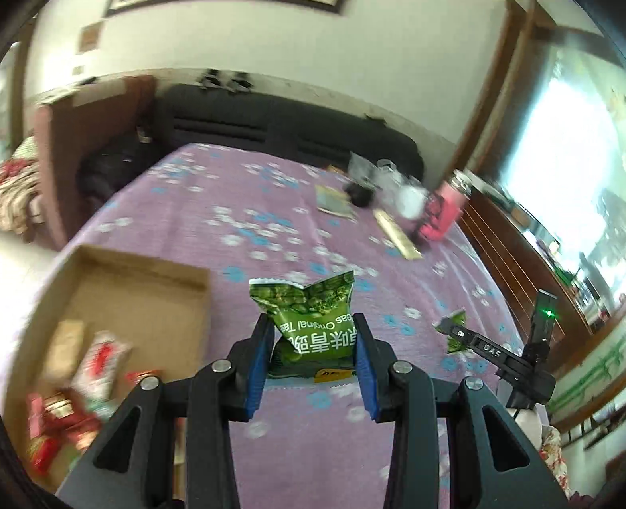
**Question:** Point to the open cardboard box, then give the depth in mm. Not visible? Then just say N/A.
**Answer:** column 149, row 300, 231 mm

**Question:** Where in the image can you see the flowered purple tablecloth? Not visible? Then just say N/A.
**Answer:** column 241, row 196

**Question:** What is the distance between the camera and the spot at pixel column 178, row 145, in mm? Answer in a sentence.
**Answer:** The distance from the camera to the spot at pixel column 178, row 145 is 1165 mm.

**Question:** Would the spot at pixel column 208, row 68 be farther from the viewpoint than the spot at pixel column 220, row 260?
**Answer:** Yep

